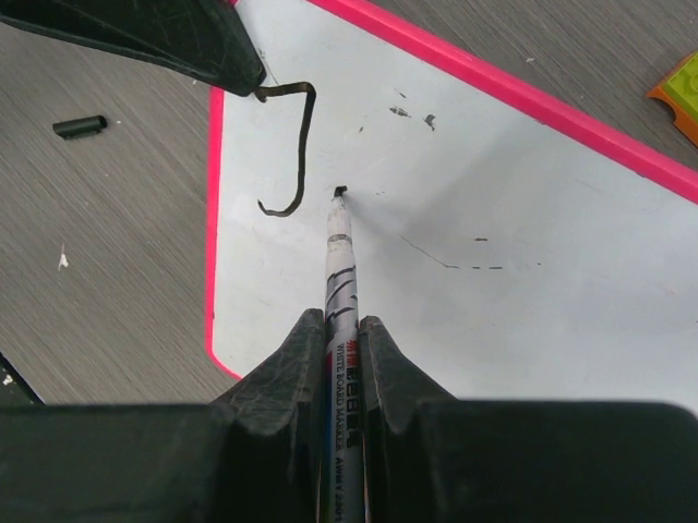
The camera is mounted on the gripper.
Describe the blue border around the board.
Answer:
The board's border is pinkish red, not blue.
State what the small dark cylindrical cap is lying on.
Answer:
The cap is lying on the grey wood-grain surface beside the board.
Which one is deeper in the image, the point located at (340, 251) or the spot at (139, 226)?
Answer:
The spot at (139, 226)
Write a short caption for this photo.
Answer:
Gripper holding a marker over a whiteboard
